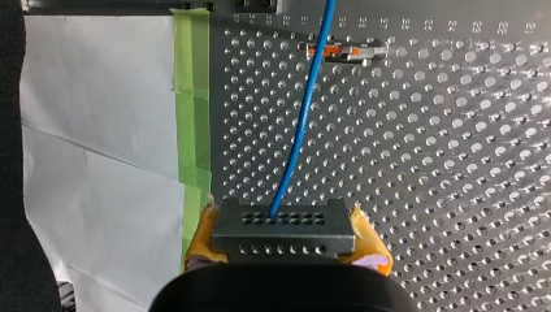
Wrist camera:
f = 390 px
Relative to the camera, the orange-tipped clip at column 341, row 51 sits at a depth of 9.2 in.
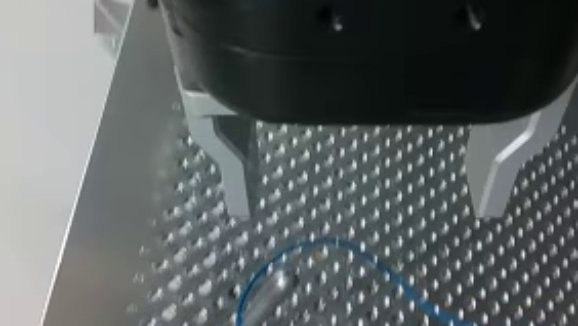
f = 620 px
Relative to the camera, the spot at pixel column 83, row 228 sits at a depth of 16.5 in.
